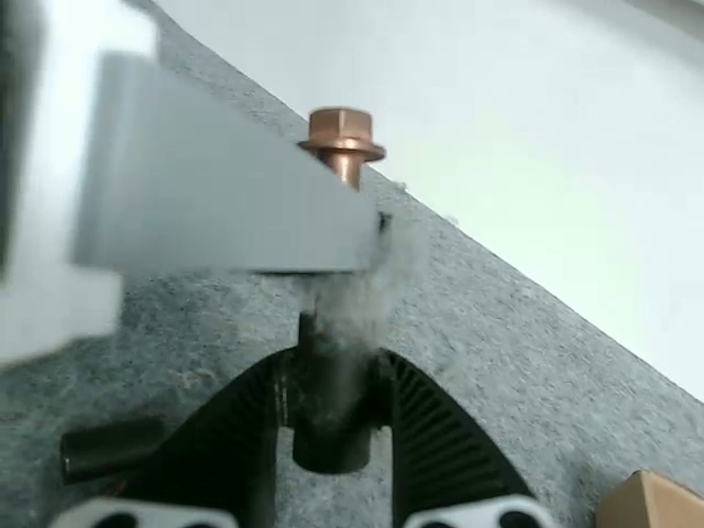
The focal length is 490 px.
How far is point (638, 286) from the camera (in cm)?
41.4
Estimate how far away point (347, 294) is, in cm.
10.8
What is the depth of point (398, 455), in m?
0.09
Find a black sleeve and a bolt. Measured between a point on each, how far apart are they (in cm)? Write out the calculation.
Black sleeve: at (331, 413), depth ≈ 10.8 cm
Bolt: at (343, 132), depth ≈ 10.5 cm
Difference across the image ≈ 6.0 cm
Depth difference = 10.8 − 10.5 = 0.3 cm
Straight-line distance = √(difference across the image² + depth difference²) = √(6.0² + 0.3²) = 6.0 cm
